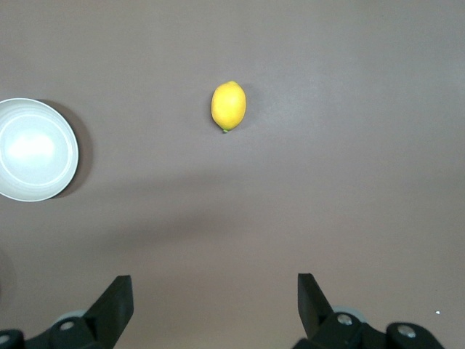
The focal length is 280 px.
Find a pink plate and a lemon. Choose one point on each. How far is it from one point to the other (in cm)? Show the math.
Pink plate: at (33, 150), depth ~ 54.7 cm
Lemon: at (227, 106), depth ~ 50.0 cm
Difference in the image plane ~ 39.0 cm
Depth difference = 54.7 - 50.0 = 4.7 cm
Total distance = sqrt(difference in the image plane**2 + depth difference**2) = sqrt(39.0**2 + 4.7**2) = 39.3 cm
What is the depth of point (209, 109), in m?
0.557
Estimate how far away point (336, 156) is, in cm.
57.4
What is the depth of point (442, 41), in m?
0.550
